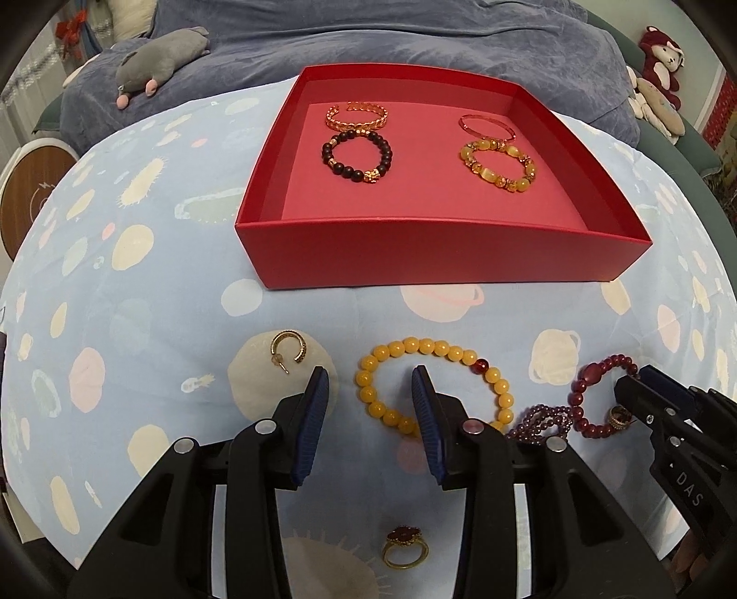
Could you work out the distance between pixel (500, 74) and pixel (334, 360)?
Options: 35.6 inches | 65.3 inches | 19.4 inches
35.6 inches
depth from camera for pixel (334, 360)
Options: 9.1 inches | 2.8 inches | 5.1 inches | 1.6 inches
5.1 inches
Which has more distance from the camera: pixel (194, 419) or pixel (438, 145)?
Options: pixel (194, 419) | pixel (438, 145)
pixel (438, 145)
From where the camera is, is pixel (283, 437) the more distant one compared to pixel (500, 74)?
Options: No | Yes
No
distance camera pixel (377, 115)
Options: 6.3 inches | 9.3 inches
9.3 inches
